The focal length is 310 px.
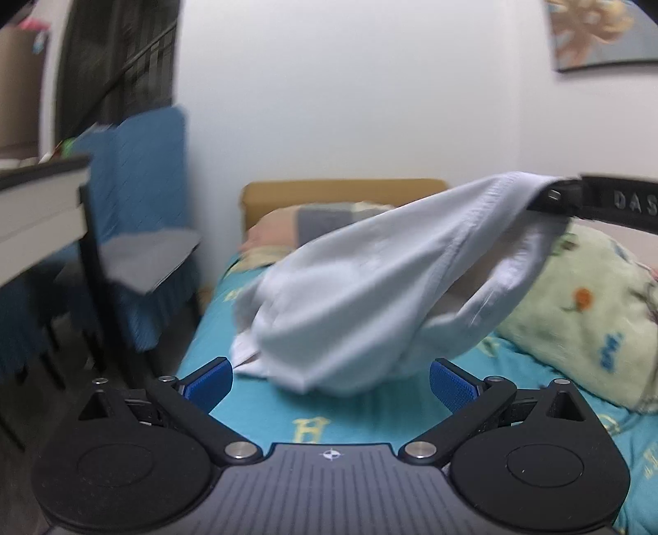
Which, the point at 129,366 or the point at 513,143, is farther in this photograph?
the point at 513,143

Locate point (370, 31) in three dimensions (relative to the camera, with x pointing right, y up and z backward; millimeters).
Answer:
(155, 1052, -927)

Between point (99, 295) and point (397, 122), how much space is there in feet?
3.985

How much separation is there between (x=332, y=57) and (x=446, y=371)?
129.0cm

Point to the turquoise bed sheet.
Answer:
(288,416)

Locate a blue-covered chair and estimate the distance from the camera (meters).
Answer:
(140, 222), 1.015 meters

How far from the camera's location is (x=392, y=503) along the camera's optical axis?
45 mm

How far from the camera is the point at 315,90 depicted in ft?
3.412

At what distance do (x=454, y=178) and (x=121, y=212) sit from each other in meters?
1.420

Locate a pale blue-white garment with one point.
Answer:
[370,296]

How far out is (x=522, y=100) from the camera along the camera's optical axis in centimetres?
101.2

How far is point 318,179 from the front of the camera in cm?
114.2

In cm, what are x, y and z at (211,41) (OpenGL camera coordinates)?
(-51.5, 104.6, -90.8)

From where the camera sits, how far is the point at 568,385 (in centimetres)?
7.9

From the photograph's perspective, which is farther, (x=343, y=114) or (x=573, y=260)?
(x=343, y=114)

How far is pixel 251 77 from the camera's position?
1.001 m

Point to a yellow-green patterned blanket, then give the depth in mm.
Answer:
(584, 313), 381 mm

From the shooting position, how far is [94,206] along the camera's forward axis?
3.437 ft

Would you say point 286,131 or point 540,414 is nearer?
point 540,414

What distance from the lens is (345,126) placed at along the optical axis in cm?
110.6

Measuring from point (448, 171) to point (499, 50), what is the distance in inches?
27.36
